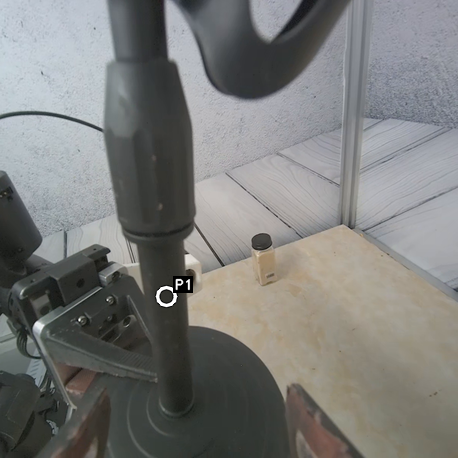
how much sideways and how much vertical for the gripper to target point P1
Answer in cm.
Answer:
Left 1.2 cm, up 3.1 cm.
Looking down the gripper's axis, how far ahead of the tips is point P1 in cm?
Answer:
1.2 cm.
